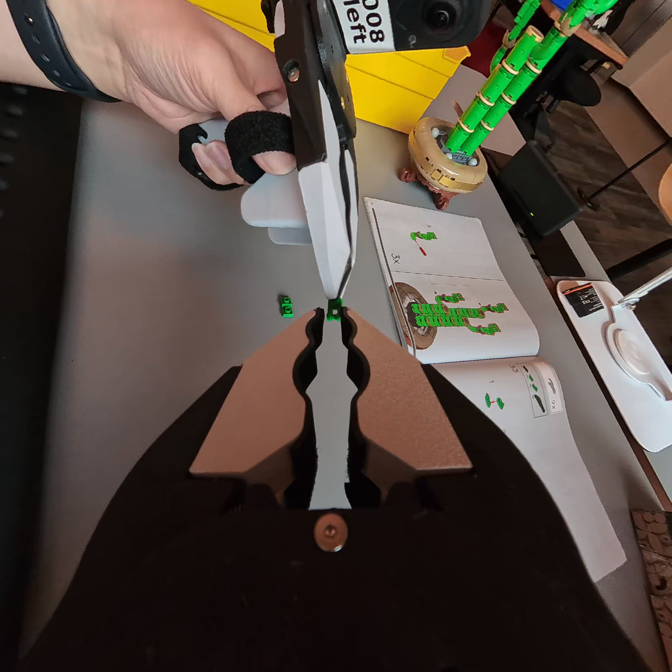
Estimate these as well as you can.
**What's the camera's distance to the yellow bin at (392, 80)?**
I'd say 33.1cm.

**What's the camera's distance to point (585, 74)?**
I'd say 213.0cm.

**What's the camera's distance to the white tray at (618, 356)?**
I'd say 36.0cm.

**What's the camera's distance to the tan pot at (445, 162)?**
I'd say 30.6cm.

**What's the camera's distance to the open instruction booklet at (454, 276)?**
I'd say 31.8cm.

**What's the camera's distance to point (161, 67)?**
I'd say 14.4cm.

